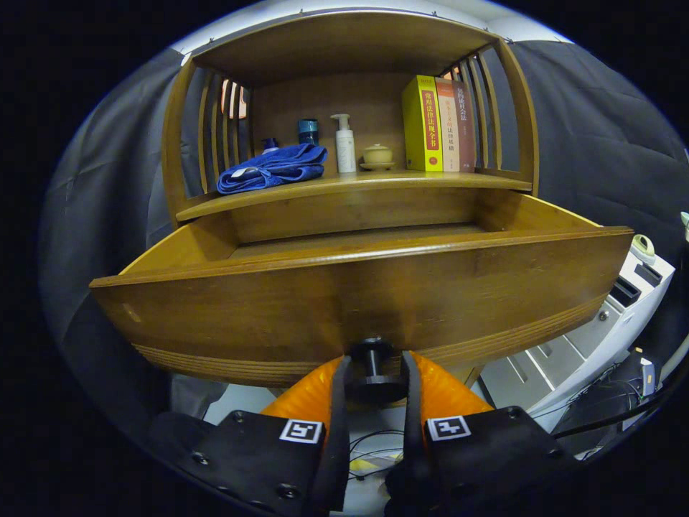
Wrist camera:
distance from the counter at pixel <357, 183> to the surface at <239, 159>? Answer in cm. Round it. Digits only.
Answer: 40
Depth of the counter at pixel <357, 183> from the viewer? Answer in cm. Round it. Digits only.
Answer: 29
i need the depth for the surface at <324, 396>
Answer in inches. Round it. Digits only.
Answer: 4
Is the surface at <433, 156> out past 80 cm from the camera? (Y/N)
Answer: N
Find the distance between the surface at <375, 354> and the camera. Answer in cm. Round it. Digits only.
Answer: 13
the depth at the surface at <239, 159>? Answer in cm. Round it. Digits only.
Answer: 51
